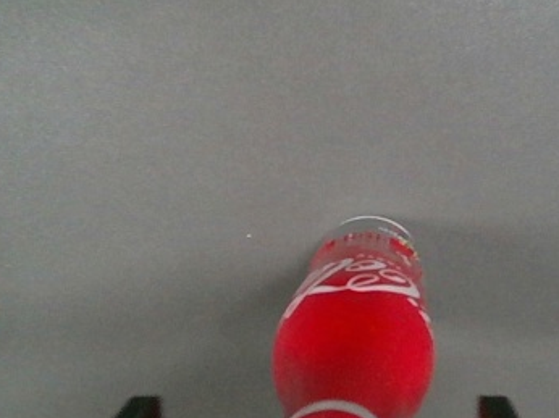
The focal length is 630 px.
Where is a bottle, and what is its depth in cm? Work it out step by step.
Position in the image: (353, 349)
Opposite edges: (277, 387), (422, 397)
Apparent size = sqrt((422 - 277)^2 + (397 - 387)^2) = 145 px
Physical size: about 4.3 cm
Depth = focal length * physical size / apparent size = 630 * 4.3 / 145 = 18.7 cm
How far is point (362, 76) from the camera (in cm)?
28.5
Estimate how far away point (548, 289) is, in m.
0.297
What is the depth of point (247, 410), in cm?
31.4
